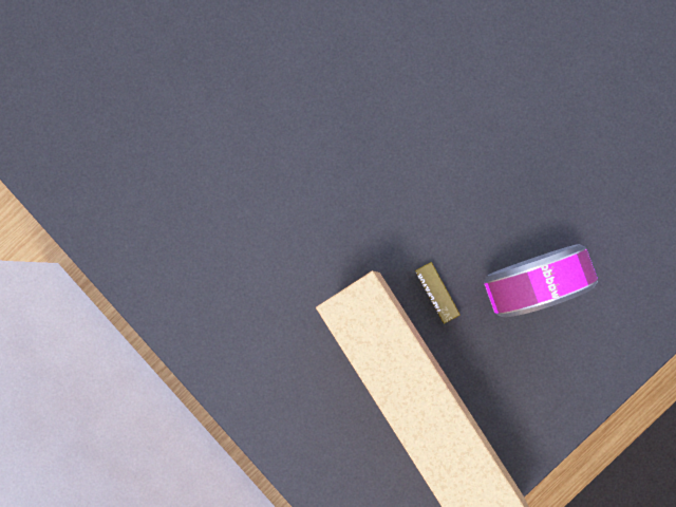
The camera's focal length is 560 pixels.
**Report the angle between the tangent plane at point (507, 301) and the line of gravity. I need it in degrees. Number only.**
36

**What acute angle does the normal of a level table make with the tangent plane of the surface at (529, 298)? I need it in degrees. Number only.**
62

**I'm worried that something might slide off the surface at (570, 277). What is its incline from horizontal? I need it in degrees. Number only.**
19

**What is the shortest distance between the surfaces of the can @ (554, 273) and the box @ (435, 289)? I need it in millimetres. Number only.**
31

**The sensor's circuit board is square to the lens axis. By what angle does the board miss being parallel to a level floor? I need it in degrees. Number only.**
8

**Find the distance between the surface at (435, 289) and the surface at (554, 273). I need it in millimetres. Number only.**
110

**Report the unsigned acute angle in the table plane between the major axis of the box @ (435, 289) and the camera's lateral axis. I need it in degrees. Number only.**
62

